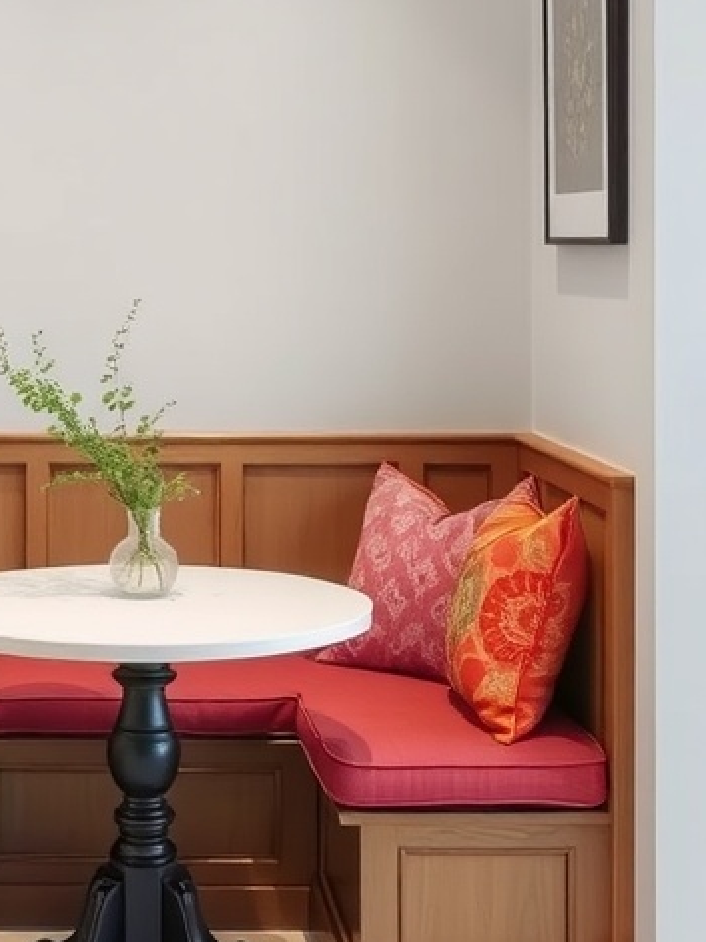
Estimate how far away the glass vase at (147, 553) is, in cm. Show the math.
Edge pixels: (154, 509), (154, 597)
Real span ≈ 15.0 cm
Apparent span = 597 − 509 = 88 px
Focal length ≈ 1720 px
Distance from the camera = focal length × real span / apparent span = 1720 × 15.0 / 88 = 293.2 cm
